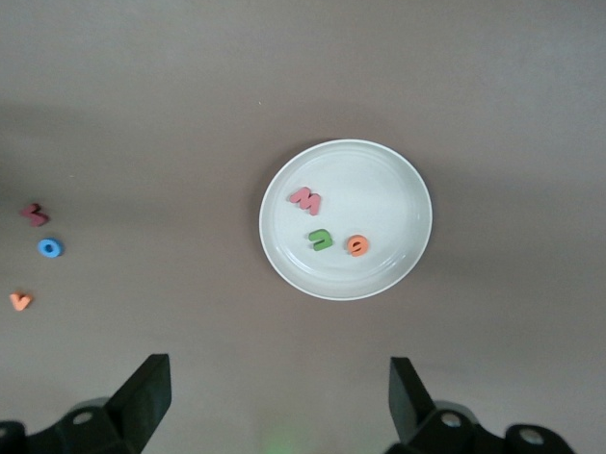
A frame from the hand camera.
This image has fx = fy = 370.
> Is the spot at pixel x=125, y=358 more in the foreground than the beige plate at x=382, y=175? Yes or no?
no
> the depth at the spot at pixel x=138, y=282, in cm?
49.0 cm from the camera.
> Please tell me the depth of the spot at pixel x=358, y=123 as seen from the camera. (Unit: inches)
The spot at pixel x=358, y=123 sits about 16.2 in away.
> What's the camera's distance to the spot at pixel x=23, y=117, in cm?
41.7 cm, roughly.
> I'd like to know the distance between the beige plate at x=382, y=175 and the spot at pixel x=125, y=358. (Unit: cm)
Best guess: 44.2 cm.
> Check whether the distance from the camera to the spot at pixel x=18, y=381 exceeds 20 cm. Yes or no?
yes
